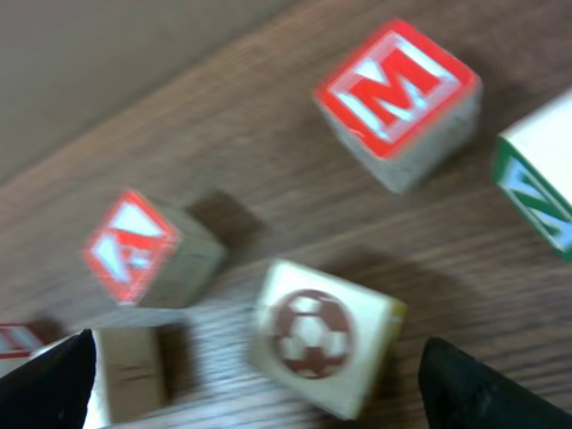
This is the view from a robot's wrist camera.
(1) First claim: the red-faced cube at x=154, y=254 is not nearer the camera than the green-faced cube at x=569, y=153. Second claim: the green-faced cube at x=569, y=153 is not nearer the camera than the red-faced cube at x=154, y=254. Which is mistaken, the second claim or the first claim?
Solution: the second claim
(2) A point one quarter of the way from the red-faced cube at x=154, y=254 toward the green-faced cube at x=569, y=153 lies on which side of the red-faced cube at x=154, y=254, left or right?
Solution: right
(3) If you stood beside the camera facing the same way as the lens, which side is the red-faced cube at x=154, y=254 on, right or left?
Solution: left
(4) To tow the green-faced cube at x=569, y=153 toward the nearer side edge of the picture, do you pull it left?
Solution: no
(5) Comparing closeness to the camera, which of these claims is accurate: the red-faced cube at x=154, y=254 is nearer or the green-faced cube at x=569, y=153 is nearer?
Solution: the green-faced cube is nearer
